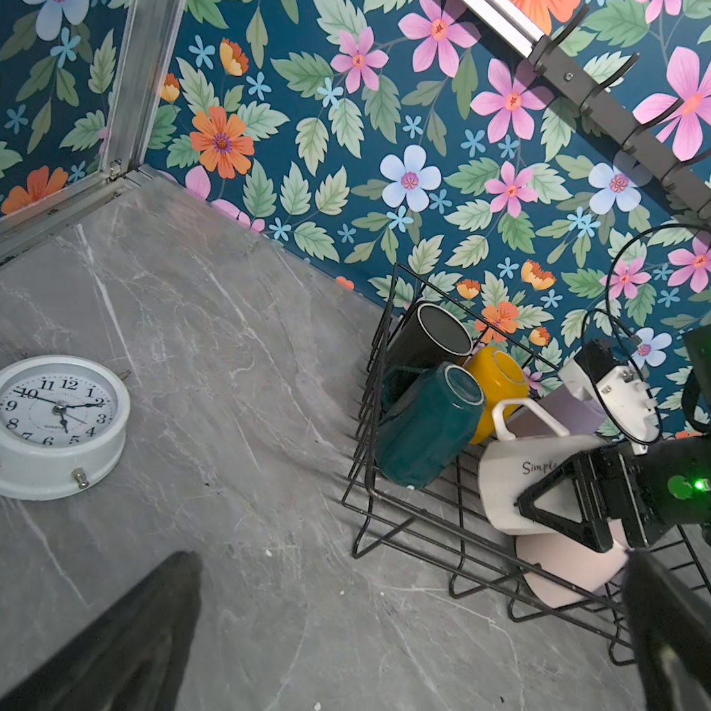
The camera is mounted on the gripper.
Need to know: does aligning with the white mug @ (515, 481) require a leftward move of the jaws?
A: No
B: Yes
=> A
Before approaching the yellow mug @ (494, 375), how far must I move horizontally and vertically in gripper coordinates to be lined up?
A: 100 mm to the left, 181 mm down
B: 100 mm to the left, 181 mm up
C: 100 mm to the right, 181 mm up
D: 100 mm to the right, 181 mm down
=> D
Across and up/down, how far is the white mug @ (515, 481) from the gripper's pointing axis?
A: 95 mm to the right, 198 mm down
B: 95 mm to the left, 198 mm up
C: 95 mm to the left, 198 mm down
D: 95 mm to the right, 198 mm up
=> A
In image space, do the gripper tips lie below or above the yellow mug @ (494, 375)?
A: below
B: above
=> A
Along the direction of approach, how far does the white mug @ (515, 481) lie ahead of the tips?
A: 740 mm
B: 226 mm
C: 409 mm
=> B
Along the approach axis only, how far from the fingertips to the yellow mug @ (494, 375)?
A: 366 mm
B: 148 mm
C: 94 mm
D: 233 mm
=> A
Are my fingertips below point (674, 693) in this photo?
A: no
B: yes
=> A
